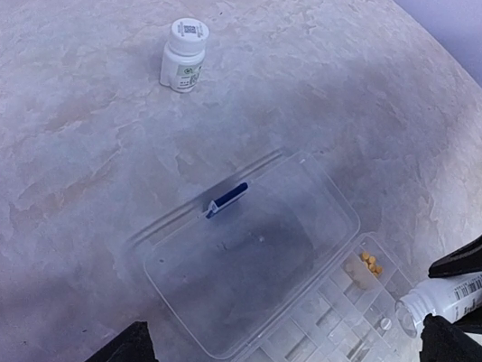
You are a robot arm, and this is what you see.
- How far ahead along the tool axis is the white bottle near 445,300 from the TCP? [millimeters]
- 44 mm
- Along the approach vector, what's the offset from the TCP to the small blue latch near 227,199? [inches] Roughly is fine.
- 4 in
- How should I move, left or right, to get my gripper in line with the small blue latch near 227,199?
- left
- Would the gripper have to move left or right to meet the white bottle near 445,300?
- right
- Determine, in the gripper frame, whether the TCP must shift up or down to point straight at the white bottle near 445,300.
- down
